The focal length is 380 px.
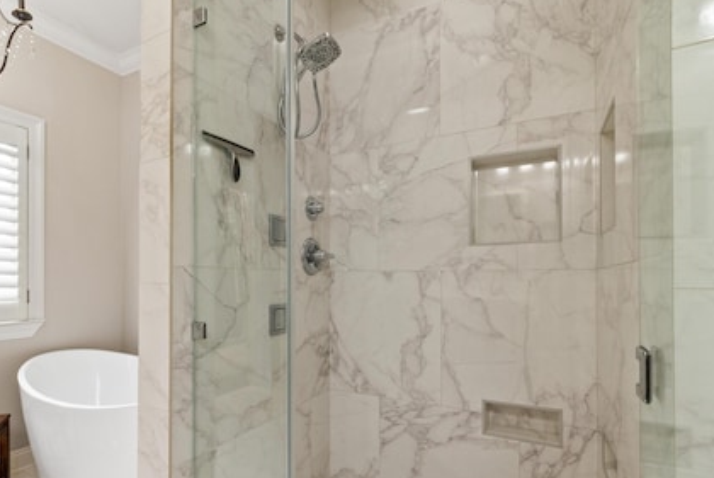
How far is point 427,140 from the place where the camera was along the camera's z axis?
1933 millimetres

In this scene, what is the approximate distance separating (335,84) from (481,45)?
2.34 feet

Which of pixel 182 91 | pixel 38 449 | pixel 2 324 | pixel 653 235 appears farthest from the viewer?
pixel 2 324

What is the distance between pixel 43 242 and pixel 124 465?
1610 millimetres

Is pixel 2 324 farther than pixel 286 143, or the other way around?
pixel 2 324

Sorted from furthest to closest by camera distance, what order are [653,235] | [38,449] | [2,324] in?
[2,324] → [38,449] → [653,235]

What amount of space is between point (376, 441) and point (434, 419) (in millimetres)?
322

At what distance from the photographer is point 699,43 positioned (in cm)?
82

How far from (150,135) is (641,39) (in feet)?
4.24

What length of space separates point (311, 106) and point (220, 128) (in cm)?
96

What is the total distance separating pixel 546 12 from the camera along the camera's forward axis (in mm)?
1808

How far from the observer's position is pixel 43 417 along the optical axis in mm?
1448

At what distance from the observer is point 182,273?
1.05 meters

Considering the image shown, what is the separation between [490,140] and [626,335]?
99cm

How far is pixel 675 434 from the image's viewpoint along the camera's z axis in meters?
0.79

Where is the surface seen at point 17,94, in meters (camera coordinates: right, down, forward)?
(-2.06, -0.86, 2.22)

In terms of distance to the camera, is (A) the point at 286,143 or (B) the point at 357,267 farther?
(B) the point at 357,267

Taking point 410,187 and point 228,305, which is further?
point 410,187

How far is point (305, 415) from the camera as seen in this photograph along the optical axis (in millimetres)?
1725

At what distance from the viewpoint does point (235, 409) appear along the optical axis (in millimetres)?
1015

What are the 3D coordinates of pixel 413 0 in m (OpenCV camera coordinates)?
(0.24, -1.12, 2.04)

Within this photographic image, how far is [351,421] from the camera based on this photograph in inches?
74.7

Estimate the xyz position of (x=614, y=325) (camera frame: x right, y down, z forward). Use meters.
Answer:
(0.80, 0.29, 1.29)
